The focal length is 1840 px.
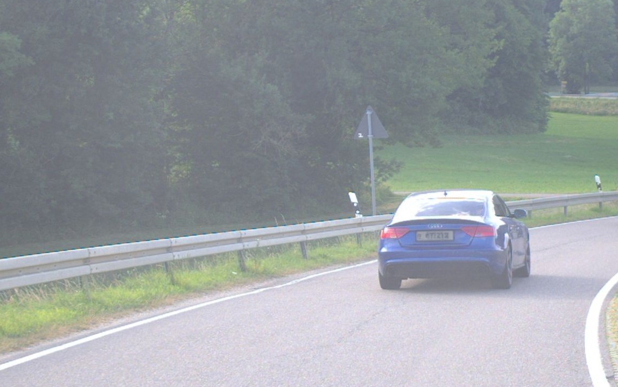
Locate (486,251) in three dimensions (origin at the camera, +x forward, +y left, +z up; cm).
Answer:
(2405, -232, -75)

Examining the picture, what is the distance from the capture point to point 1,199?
72.9 m

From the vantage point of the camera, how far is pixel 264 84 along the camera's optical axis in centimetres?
7859

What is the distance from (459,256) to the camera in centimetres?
2381

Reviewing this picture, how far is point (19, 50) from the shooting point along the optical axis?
232 feet

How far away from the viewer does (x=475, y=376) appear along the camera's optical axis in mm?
14874

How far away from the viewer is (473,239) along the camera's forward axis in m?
24.0

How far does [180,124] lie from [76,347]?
56.8 meters

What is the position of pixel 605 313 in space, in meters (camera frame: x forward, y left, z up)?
(21.48, -3.48, -1.40)

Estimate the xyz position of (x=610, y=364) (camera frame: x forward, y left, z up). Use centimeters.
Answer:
(1605, -264, -148)

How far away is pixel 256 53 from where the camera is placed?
260 feet

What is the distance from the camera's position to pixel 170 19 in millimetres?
75022

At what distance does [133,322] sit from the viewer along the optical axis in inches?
816
